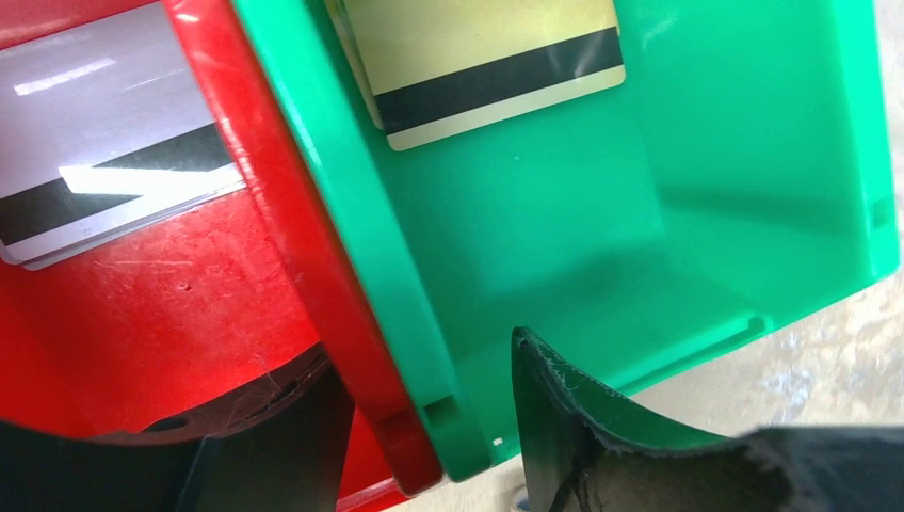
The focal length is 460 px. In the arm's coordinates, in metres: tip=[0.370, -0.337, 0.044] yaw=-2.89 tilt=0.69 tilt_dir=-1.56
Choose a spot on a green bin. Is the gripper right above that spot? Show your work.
Green bin: at (598, 213)
Going straight down, the gripper lands at: (435, 337)
Gap right in the picture: about 0.071 m
Gap up in the picture: about 0.038 m
Picture right, in the arm's axes = (cos(yaw), sin(yaw)) = (cos(-2.89), sin(-2.89)) = (-0.969, -0.249)
Picture up, in the arm's axes = (-sin(yaw), cos(yaw)) = (0.249, -0.969)
Move = gap right * picture right + gap up * picture up = 0.071 * (-0.969, -0.249) + 0.038 * (0.249, -0.969) = (-0.059, -0.055) m
New position = tip + move = (0.370, -0.337) + (-0.059, -0.055) = (0.311, -0.392) m
Distance to move = sqrt((-0.059)^2 + (-0.055)^2) = 0.081 m
Lined up (within 0.02 m)? 0.081 >= 0.02, so no
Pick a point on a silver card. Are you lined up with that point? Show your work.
Silver card: at (107, 160)
Going straight down, the gripper lands at: (435, 337)
Gap right in the picture: about -0.100 m
Gap up in the picture: about 0.056 m
Picture right, in the arm's axes = (cos(yaw), sin(yaw)) = (cos(-2.89), sin(-2.89)) = (-0.969, -0.249)
Picture up, in the arm's axes = (-sin(yaw), cos(yaw)) = (0.249, -0.969)
Move = gap right * picture right + gap up * picture up = -0.100 * (-0.969, -0.249) + 0.056 * (0.249, -0.969) = (0.111, -0.029) m
New position = tip + move = (0.370, -0.337) + (0.111, -0.029) = (0.481, -0.366) m
Distance to move = sqrt(0.111^2 + (-0.029)^2) = 0.115 m
Lined up (within 0.02 m)? 0.115 >= 0.02, so no
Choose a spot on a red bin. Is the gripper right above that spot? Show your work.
Red bin: at (139, 309)
Going straight down, the gripper lands at: (435, 337)
Gap right in the picture: about -0.097 m
Gap up in the picture: about 0.006 m
Picture right, in the arm's axes = (cos(yaw), sin(yaw)) = (cos(-2.89), sin(-2.89)) = (-0.969, -0.249)
Picture up, in the arm's axes = (-sin(yaw), cos(yaw)) = (0.249, -0.969)
Move = gap right * picture right + gap up * picture up = -0.097 * (-0.969, -0.249) + 0.006 * (0.249, -0.969) = (0.095, 0.018) m
New position = tip + move = (0.370, -0.337) + (0.095, 0.018) = (0.465, -0.319) m
Distance to move = sqrt(0.095^2 + 0.018^2) = 0.097 m
Lined up (within 0.02 m)? 0.097 >= 0.02, so no
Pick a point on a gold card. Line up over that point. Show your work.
Gold card: at (490, 64)
Going straight down, the gripper lands at: (435, 337)
Gap right in the picture: about 0.023 m
Gap up in the picture: about 0.090 m
Picture right, in the arm's axes = (cos(yaw), sin(yaw)) = (cos(-2.89), sin(-2.89)) = (-0.969, -0.249)
Picture up, in the arm's axes = (-sin(yaw), cos(yaw)) = (0.249, -0.969)
Move = gap right * picture right + gap up * picture up = 0.023 * (-0.969, -0.249) + 0.090 * (0.249, -0.969) = (0.000, -0.093) m
New position = tip + move = (0.370, -0.337) + (0.000, -0.093) = (0.370, -0.430) m
Distance to move = sqrt(0.000^2 + (-0.093)^2) = 0.093 m
Lined up before moving (within 0.02 m)? 0.093 >= 0.02, so no
